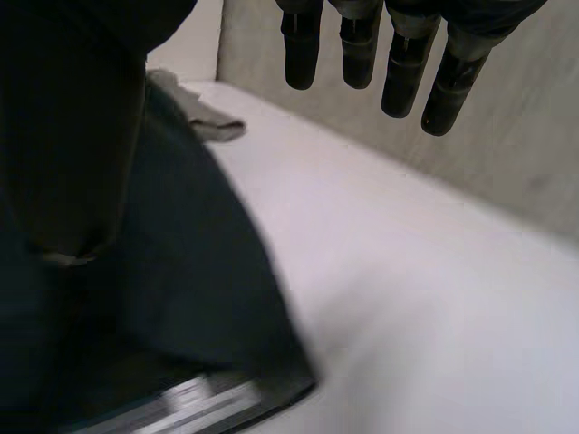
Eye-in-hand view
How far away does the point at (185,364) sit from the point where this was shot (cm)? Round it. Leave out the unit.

25

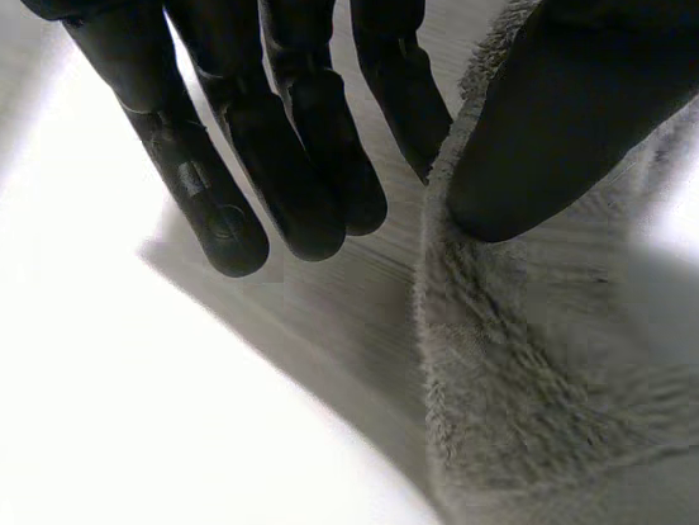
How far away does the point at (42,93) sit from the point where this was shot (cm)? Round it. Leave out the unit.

62

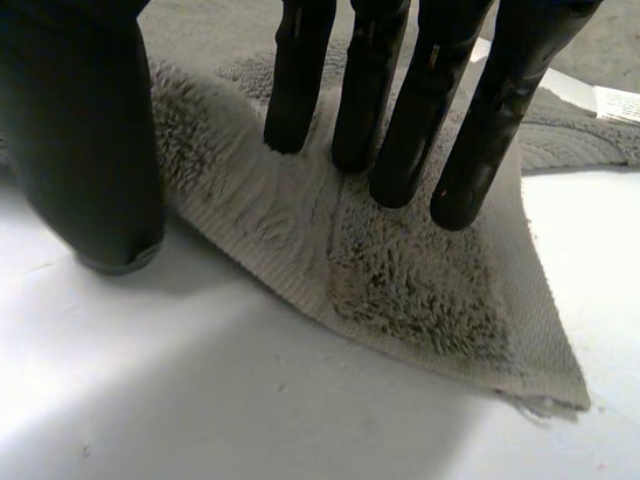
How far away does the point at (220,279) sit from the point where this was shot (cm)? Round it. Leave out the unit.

11

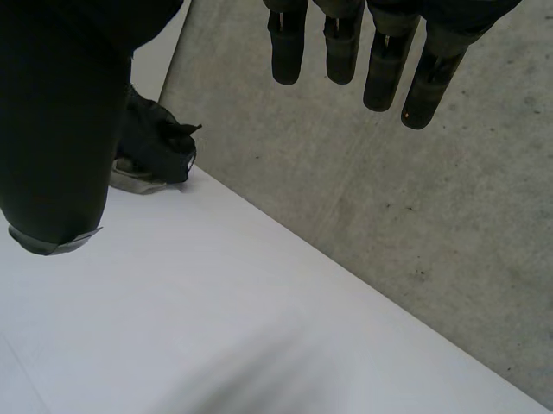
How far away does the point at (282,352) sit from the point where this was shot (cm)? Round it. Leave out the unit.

38

